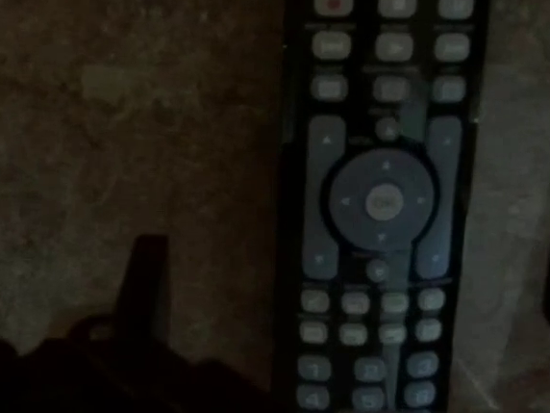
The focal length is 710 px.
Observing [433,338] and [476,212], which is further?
[476,212]

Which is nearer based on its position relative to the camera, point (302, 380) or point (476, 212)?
point (302, 380)

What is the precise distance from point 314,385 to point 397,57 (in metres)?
0.086

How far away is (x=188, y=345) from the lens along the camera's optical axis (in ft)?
0.689

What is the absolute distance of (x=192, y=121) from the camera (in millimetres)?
190

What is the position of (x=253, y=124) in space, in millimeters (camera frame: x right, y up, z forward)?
(-6, 22, 192)

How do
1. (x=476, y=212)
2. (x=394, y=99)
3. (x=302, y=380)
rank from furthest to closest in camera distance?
(x=476, y=212)
(x=302, y=380)
(x=394, y=99)

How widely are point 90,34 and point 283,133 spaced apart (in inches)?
2.25

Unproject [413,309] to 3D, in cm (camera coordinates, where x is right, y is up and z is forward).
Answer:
(3.5, -2.6, 18.5)

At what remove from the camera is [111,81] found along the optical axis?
18.3 cm

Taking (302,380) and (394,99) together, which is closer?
(394,99)

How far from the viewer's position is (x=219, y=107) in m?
0.189

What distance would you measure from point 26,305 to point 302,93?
0.331ft

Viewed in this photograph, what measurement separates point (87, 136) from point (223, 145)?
0.037m

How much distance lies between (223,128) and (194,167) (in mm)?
14

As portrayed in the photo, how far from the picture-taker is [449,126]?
17.0cm

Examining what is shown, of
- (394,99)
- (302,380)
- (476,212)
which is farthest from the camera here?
(476,212)

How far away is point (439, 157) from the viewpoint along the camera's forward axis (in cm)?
17.2

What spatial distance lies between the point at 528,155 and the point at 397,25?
6.8 centimetres

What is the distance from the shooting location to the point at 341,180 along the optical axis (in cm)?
16.9

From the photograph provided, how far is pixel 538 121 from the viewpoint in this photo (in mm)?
203

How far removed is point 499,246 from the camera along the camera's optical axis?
21.3 cm

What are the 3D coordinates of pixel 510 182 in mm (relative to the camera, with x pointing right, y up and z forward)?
(67, 7, 207)
